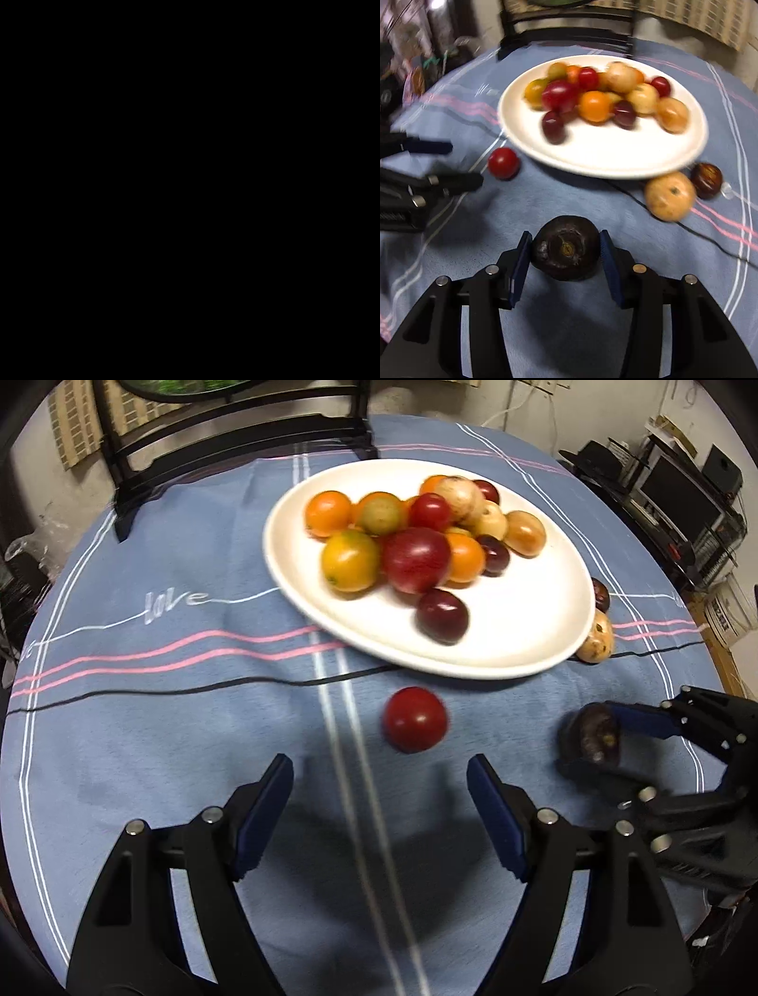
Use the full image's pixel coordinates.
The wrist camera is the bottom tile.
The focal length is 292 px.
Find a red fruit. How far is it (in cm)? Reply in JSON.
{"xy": [415, 719], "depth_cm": 13.4}
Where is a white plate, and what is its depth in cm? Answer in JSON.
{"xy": [522, 626], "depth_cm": 18.3}
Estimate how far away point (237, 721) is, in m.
0.15
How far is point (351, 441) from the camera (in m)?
0.31
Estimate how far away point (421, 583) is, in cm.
15.5
